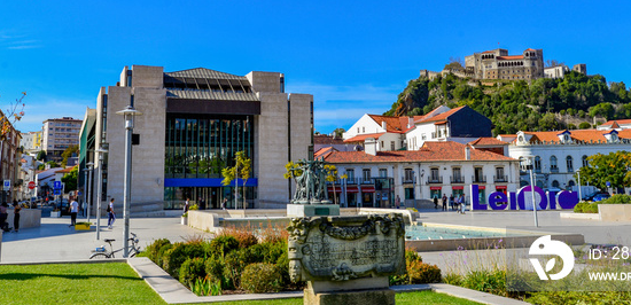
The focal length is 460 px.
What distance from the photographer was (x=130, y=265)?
10.8 meters

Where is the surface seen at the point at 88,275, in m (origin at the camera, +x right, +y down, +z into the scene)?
(-4.51, 2.46, 9.11)

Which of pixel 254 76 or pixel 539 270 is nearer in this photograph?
pixel 539 270

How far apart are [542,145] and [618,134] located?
657 inches

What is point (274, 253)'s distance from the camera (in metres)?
9.26

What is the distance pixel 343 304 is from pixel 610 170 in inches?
2772

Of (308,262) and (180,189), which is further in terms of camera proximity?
(180,189)

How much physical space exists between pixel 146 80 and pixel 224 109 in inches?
349

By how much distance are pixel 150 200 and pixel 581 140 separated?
67.5 metres

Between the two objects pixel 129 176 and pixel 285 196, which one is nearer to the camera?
pixel 129 176

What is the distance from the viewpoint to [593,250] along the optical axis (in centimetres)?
874

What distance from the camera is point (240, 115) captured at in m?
51.1

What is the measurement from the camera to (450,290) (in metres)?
7.54

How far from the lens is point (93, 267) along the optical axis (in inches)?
407

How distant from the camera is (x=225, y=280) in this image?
8.38m

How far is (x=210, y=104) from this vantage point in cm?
4887

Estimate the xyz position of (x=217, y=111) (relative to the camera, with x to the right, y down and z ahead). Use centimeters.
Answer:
(-1049, -434, 4903)

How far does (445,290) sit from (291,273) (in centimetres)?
325

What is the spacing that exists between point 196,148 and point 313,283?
151 feet

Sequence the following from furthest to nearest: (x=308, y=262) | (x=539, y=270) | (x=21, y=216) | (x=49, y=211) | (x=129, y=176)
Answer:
1. (x=49, y=211)
2. (x=21, y=216)
3. (x=129, y=176)
4. (x=539, y=270)
5. (x=308, y=262)

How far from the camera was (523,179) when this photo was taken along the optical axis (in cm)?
7313

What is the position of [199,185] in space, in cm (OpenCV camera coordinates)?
(-1231, 347, 4831)

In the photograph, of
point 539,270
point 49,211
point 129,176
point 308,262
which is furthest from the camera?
point 49,211
